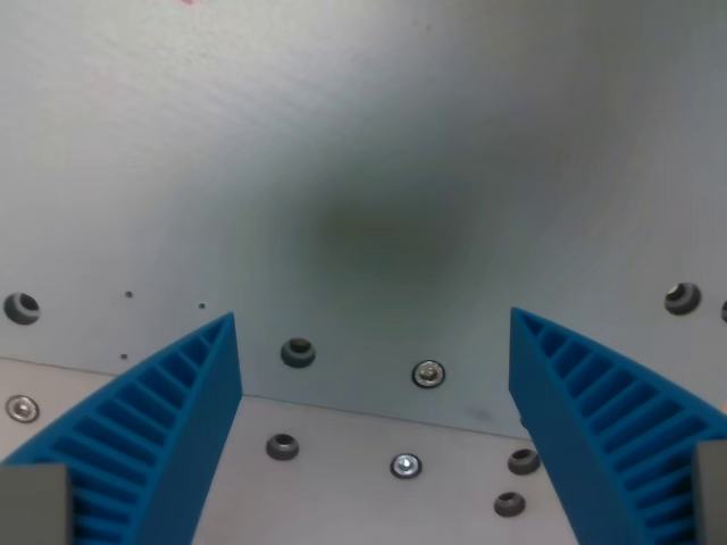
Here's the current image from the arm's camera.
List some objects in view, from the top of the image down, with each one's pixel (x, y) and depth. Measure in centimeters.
1. silver metal screw: [676, 292], 34.7 cm
2. silver metal screw: [298, 345], 35.6 cm
3. silver metal screw: [428, 374], 36.2 cm
4. silver metal screw: [22, 409], 37.4 cm
5. silver metal screw: [404, 466], 38.3 cm

